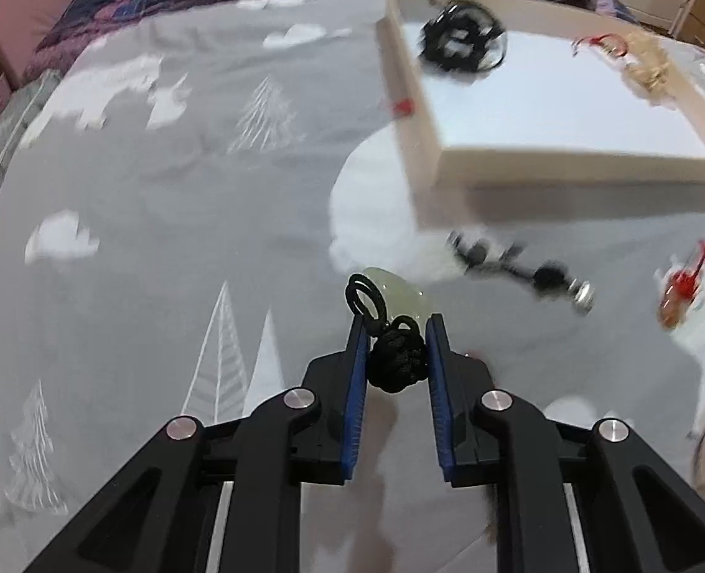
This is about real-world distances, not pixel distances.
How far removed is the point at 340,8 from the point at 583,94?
0.847 ft

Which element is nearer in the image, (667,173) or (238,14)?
(667,173)

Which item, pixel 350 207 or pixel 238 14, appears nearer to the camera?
pixel 350 207

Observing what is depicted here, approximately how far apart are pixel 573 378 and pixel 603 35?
40.2cm

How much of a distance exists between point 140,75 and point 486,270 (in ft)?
1.115

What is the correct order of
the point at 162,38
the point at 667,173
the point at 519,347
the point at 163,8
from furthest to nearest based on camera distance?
the point at 163,8 → the point at 162,38 → the point at 667,173 → the point at 519,347

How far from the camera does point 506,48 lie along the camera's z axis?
0.950 feet

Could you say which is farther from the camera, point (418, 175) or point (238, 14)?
point (238, 14)

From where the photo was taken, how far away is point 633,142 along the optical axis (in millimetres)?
243

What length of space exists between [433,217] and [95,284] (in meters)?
0.205

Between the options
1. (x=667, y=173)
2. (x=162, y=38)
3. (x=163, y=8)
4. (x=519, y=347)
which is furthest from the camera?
(x=163, y=8)

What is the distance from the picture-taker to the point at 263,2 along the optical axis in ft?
1.093

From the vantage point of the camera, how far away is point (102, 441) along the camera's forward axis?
157mm

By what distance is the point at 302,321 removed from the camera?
187mm

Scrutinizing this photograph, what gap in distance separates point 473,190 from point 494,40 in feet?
0.665

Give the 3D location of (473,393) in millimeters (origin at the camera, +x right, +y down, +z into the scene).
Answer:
(26, 24, 80)

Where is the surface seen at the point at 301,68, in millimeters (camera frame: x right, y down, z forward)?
(-45, -173, 272)

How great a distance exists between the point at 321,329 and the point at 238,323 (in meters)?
0.042

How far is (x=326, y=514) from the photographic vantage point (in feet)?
0.490

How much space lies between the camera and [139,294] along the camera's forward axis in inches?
7.53

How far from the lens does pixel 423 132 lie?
0.744 ft

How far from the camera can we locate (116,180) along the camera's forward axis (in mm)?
227

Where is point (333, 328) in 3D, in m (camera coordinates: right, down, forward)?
(-0.009, 0.020, 0.186)
